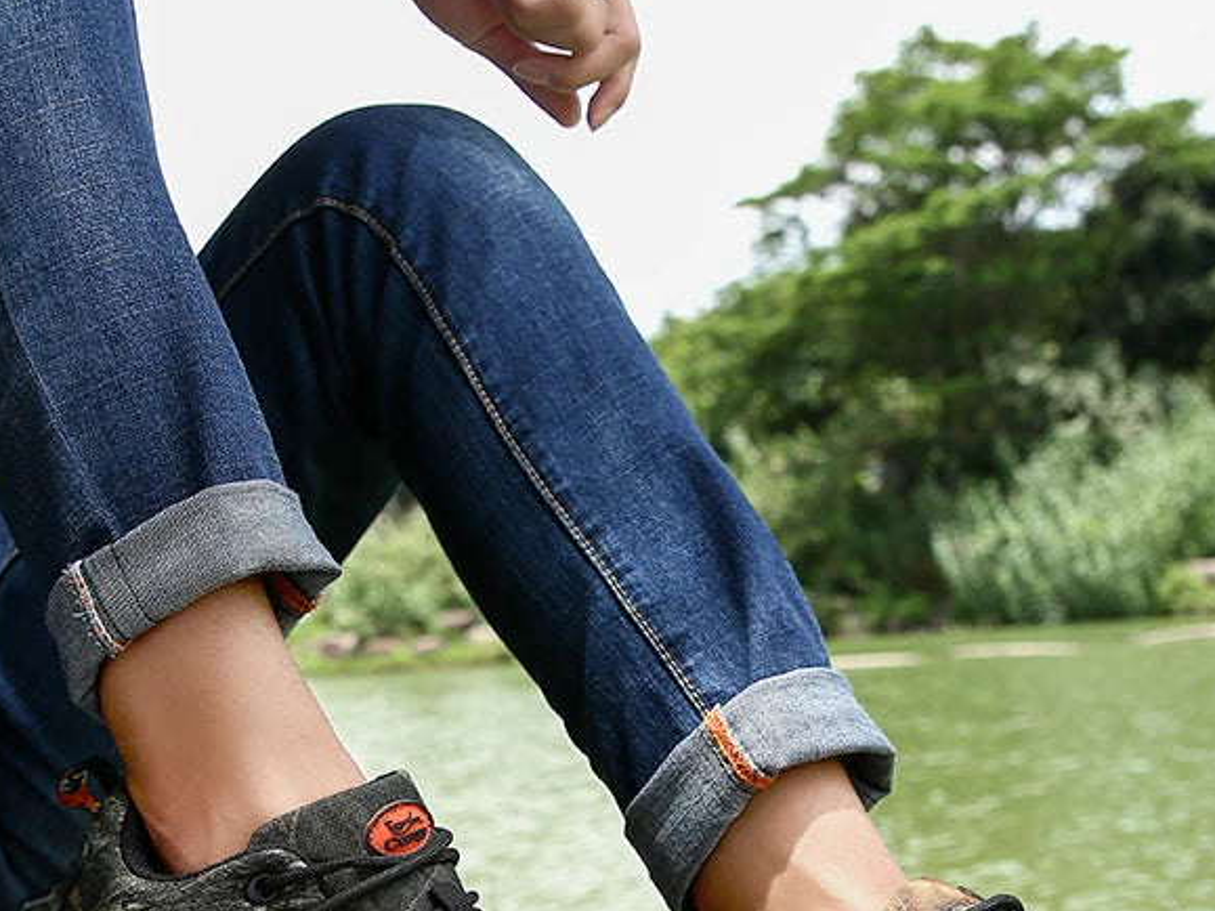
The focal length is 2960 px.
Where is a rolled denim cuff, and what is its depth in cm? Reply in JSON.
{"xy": [183, 574], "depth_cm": 98.9}
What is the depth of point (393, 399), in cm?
114.0
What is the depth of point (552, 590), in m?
1.099
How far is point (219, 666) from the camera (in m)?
1.006
